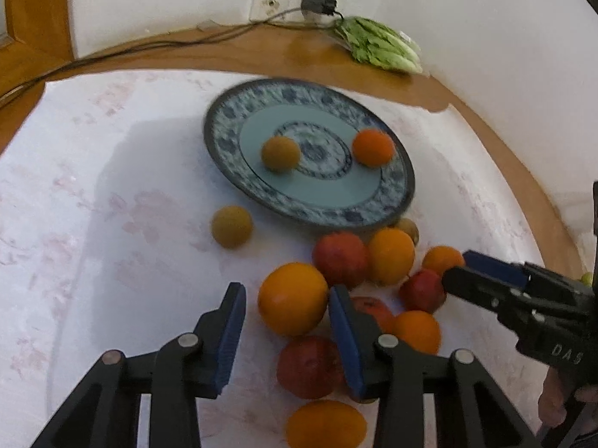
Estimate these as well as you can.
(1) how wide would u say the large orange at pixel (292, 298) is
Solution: Around 0.031 m.
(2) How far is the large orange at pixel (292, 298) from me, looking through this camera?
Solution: Around 0.108 m.
